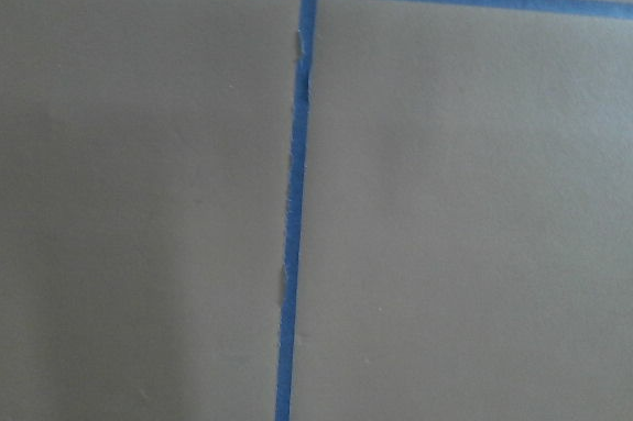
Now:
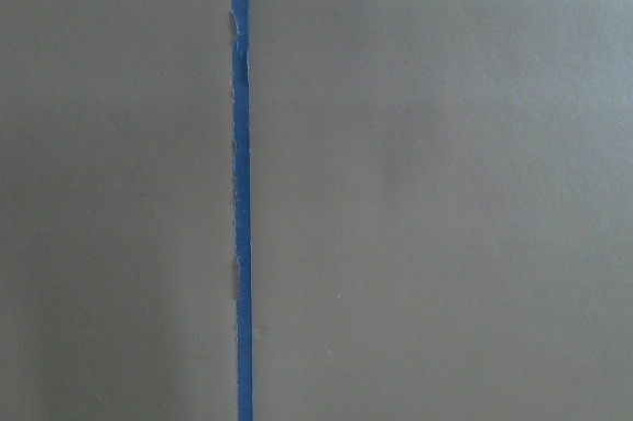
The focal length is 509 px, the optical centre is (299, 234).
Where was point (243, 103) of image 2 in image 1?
[302, 119]
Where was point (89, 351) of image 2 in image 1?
[137, 348]
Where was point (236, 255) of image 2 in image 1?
[284, 264]
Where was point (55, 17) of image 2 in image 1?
[127, 25]
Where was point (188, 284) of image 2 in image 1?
[237, 289]
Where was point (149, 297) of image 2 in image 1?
[198, 299]
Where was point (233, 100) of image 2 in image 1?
[293, 116]
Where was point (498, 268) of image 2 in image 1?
[532, 291]
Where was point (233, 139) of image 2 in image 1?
[290, 153]
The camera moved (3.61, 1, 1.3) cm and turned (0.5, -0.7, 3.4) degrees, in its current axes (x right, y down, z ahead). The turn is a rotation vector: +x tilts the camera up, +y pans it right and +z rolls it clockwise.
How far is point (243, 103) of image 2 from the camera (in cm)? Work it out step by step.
Match in image 1: (302, 119)
Lens distortion: small
Corrected for the turn = (302, 119) rotated by (-0.5, 0.7, -3.4) degrees = (302, 123)
Shift in x = 302 - 243 = 59 px
Pixels from centre = 302 - 299 = 3 px
Depth = (focal length * move right - pixels from centre * move ahead) / shift = (509 * 3.61 - 3 * 1.3) / 59 = (1837.49 - 3.9) / 59 = 1833.59 / 59 = 31.1 cm
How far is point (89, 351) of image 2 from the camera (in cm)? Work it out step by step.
Match in image 1: (137, 348)
Lens distortion: small
Corrected for the turn = (137, 348) rotated by (-0.5, 0.7, -3.4) degrees = (151, 361)
Shift in x = 151 - 89 = 62 px
Pixels from centre = 151 - 299 = -148 px
Depth = (focal length * move right - pixels from centre * move ahead) / shift = (509 * 3.61 - (-148) * 1.3) / 62 = (1837.49 - (-192.4)) / 62 = 2029.89 / 62 = 32.7 cm
